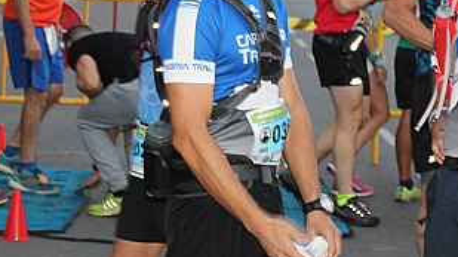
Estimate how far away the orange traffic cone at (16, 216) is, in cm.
813.3
